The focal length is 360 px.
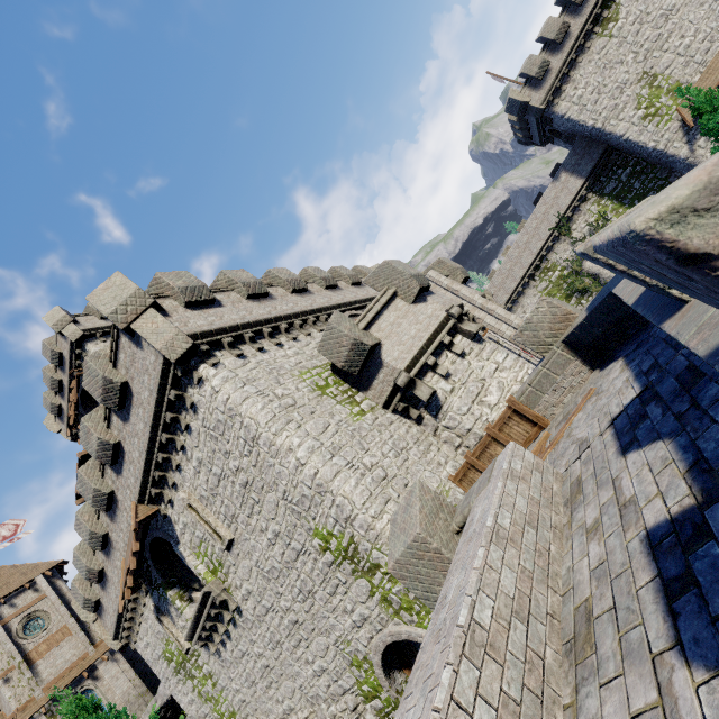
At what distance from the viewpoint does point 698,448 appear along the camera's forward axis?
3.63 meters

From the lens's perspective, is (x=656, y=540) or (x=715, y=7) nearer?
(x=656, y=540)

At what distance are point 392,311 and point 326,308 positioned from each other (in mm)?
5556

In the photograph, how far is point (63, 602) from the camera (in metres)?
30.6

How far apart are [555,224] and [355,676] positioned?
38200mm

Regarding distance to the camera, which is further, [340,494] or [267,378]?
[267,378]

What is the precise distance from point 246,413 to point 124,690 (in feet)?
106

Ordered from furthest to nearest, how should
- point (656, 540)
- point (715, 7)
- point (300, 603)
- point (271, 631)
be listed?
point (715, 7), point (271, 631), point (300, 603), point (656, 540)

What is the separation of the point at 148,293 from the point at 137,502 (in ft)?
27.8

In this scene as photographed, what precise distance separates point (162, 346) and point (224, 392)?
238 centimetres

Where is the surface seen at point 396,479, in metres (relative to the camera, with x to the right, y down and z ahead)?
(1.07, 3.51, 10.54)

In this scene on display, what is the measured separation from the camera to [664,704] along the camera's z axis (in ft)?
7.82

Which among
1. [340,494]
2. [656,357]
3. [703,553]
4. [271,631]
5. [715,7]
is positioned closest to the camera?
[703,553]

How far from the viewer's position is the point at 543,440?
8.89 metres

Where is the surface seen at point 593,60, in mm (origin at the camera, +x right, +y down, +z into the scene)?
(18905, -24165, 29016)

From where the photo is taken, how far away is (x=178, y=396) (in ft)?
38.7

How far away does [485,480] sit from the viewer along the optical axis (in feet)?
21.3

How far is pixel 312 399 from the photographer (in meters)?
12.1

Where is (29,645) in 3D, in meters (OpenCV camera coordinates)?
(-25.37, 22.00, 27.66)

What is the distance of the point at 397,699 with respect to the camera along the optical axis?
10.4 m

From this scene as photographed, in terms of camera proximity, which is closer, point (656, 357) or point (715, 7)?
point (656, 357)

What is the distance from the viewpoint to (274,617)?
12602 millimetres

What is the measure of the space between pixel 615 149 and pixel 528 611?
134 feet
